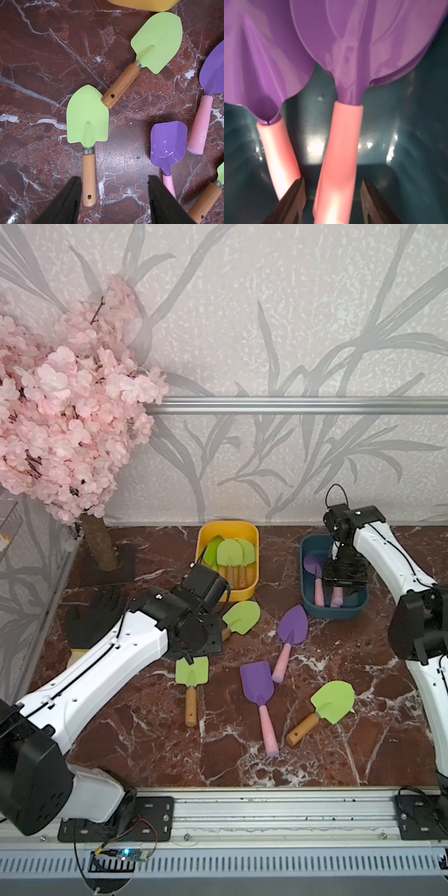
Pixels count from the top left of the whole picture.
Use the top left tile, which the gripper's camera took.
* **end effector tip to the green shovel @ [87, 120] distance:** 14 cm
